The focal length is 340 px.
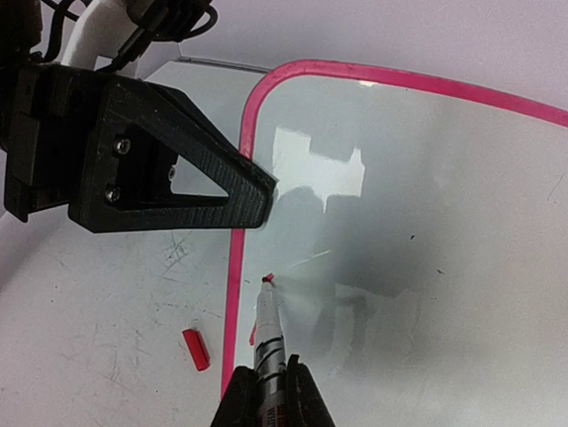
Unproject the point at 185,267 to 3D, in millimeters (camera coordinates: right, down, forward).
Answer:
(-106, 59, 355)

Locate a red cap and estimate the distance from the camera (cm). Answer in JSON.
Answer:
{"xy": [195, 349], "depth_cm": 29.2}

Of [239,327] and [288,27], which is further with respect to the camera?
[288,27]

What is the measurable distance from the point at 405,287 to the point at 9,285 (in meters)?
0.48

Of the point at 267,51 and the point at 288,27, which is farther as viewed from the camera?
the point at 267,51

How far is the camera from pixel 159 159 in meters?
0.15

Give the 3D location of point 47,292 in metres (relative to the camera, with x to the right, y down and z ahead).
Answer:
(-0.290, 0.099, 0.344)

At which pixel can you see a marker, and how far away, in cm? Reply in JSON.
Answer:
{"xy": [268, 342], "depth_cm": 10.2}

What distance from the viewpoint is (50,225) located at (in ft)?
1.35

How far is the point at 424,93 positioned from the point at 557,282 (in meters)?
0.09

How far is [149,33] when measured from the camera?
12.9 cm

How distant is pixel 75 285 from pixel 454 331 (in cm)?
39.1

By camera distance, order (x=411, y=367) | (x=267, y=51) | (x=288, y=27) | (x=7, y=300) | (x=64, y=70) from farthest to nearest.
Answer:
(x=267, y=51) → (x=288, y=27) → (x=7, y=300) → (x=411, y=367) → (x=64, y=70)

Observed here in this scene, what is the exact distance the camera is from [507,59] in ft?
1.28

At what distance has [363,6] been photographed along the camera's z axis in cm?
45.2

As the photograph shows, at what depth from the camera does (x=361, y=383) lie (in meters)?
0.14

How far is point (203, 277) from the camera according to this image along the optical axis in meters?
0.35

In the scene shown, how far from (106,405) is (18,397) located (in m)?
0.13

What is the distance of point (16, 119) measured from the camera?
0.10m
